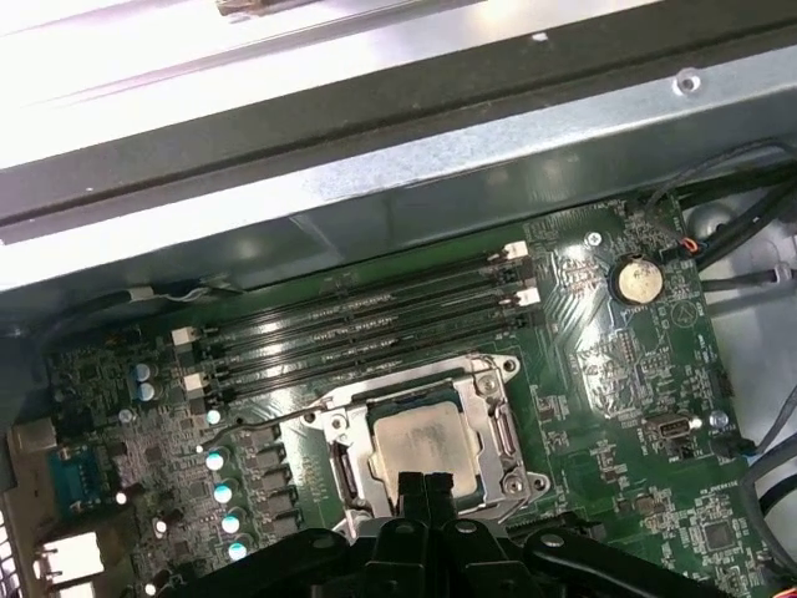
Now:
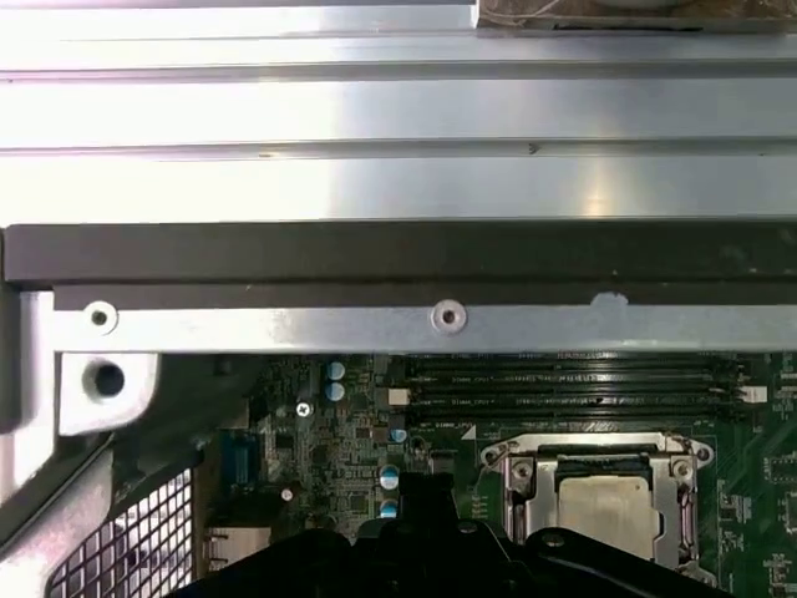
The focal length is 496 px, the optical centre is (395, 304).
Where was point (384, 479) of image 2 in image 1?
[210, 460]
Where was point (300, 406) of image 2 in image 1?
[122, 413]
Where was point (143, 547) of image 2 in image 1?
out of view
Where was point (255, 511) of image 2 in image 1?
[91, 519]
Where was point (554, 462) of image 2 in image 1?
[364, 408]
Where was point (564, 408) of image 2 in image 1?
[368, 354]
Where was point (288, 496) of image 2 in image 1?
[122, 499]
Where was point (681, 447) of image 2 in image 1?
[486, 364]
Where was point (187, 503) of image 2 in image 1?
[3, 527]
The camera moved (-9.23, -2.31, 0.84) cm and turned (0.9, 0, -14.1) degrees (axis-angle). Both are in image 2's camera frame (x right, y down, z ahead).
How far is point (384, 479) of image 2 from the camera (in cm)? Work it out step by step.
Same point in image 1: (210, 460)
Lens distortion: small
With the camera's turn undone = (210, 460) rotated by (-0.9, 0, 14.1) degrees = (176, 418)
Disparity in x = 176 - 384 = -208 px
Pixels from centre = 176 - 395 = -219 px
Depth = (focal length * move right - pixels from centre * move ahead) / disparity = (496 * (-9.23) - (-219) * 0.84) / (-208) = (-4578.08 - (-183.96)) / (-208) = -4394.12 / (-208) = 21.1 cm
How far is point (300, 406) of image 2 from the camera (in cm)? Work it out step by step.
Same point in image 1: (122, 413)
Lens distortion: small
With the camera's turn undone = (122, 413) rotated by (-0.9, 0, 14.1) degrees = (102, 351)
Disparity in x = 102 - 300 = -198 px
Pixels from centre = 102 - 395 = -293 px
Depth = (focal length * move right - pixels from centre * move ahead) / disparity = (496 * (-9.23) - (-293) * 0.84) / (-198) = (-4578.08 - (-246.12)) / (-198) = -4331.96 / (-198) = 21.9 cm
